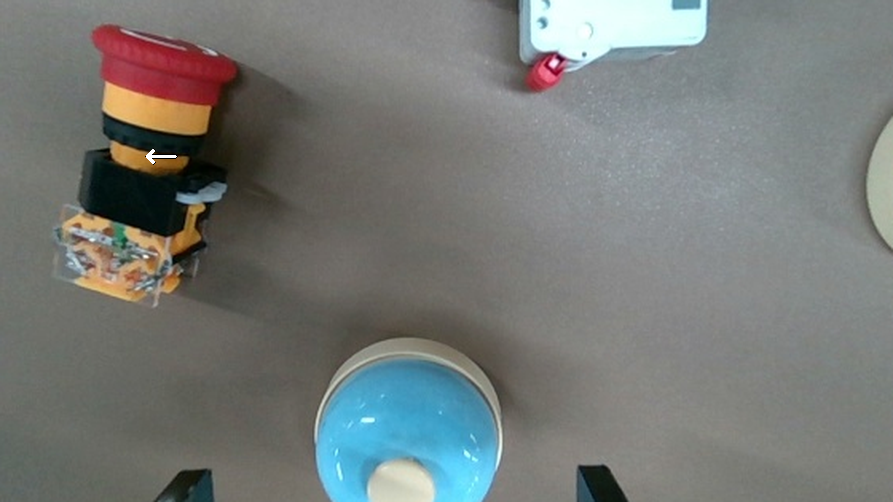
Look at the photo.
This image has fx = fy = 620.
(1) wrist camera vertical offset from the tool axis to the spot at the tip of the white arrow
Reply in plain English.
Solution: Around 8.6 cm up, I think.
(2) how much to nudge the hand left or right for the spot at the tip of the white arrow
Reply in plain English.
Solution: Just about 7.1 cm to the left.
